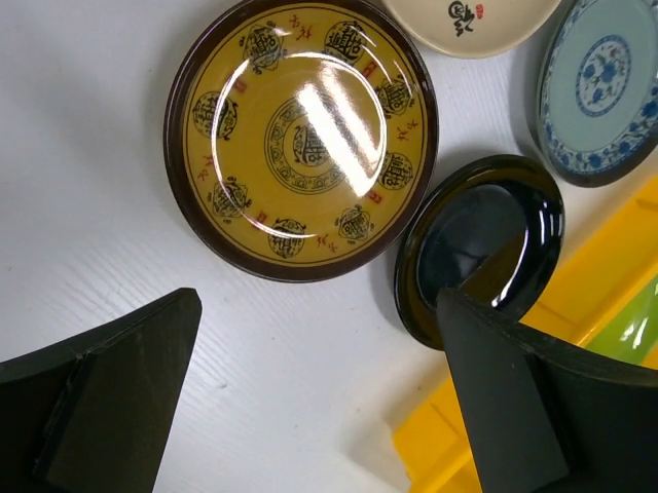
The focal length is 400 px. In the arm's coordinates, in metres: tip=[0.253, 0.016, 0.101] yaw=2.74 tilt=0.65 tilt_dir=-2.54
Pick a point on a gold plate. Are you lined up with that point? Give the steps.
Gold plate: pixel (302, 118)
Where the gripper would land if lowered vertically: (261, 229)
Error right in the image ~ 0.027 m
Error up in the image ~ 0.059 m
Image right, in the arm's axes = (cos(yaw), sin(yaw)) = (cos(2.74), sin(2.74)) = (-0.920, 0.391)
Image up, in the arm's axes = (-sin(yaw), cos(yaw)) = (-0.391, -0.920)
Move = error right * image right + error up * image up = 0.027 * (-0.920, 0.391) + 0.059 * (-0.391, -0.920) = (-0.048, -0.044) m
Goal = tip + move = (0.253, 0.016) + (-0.048, -0.044) = (0.205, -0.028) m
Distance to move = sqrt((-0.048)**2 + (-0.044)**2) = 0.065 m
Lined up (within 0.02 m)? 0.065 >= 0.02, so no
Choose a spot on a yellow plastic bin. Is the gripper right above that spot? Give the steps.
Yellow plastic bin: pixel (594, 290)
Where the gripper would land if lowered vertically: (261, 229)
Error right in the image ~ 0.250 m
Error up in the image ~ -0.070 m
Image right, in the arm's axes = (cos(yaw), sin(yaw)) = (cos(2.74), sin(2.74)) = (-0.920, 0.391)
Image up, in the arm's axes = (-sin(yaw), cos(yaw)) = (-0.391, -0.920)
Move = error right * image right + error up * image up = 0.250 * (-0.920, 0.391) + (-0.070) * (-0.391, -0.920) = (-0.203, 0.162) m
Goal = tip + move = (0.253, 0.016) + (-0.203, 0.162) = (0.050, 0.178) m
Distance to move = sqrt((-0.203)**2 + 0.162**2) = 0.260 m
Lined up (within 0.02 m)? 0.260 >= 0.02, so no
